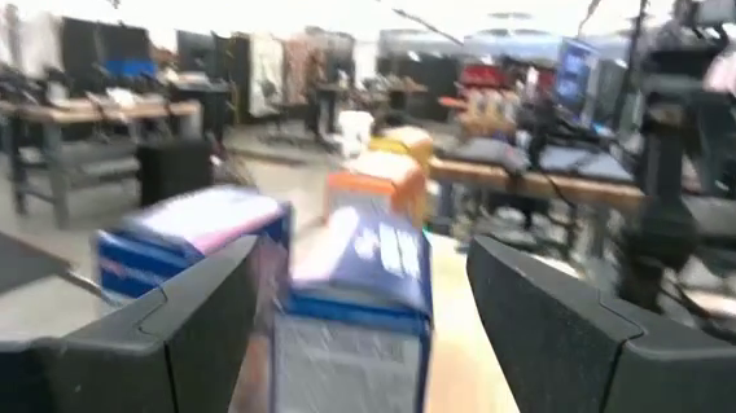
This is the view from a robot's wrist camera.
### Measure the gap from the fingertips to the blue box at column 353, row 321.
The fingertips are 17 millimeters from the blue box at column 353, row 321.

